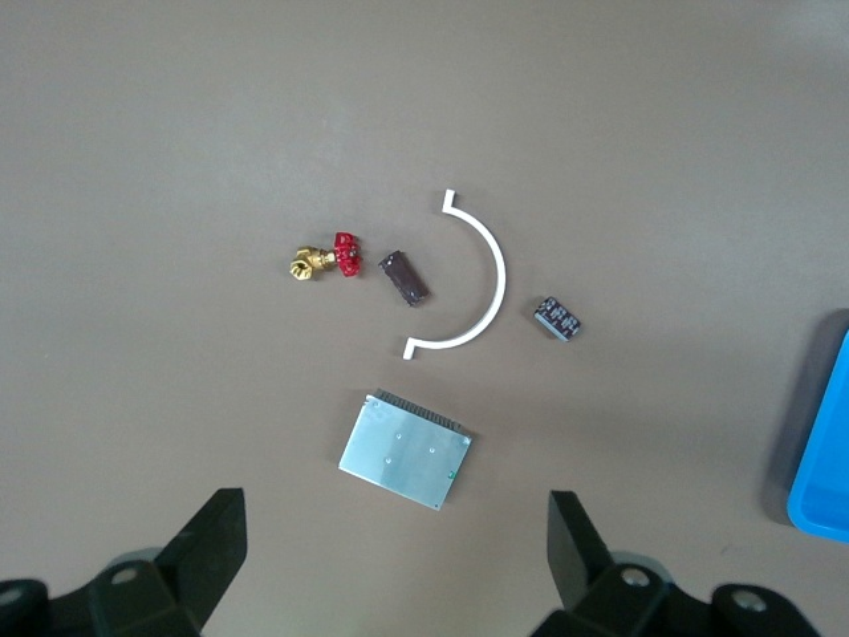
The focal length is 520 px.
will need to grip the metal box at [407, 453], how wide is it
13 centimeters
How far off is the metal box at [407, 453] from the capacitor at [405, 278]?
20 centimeters
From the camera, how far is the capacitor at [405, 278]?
58 centimeters
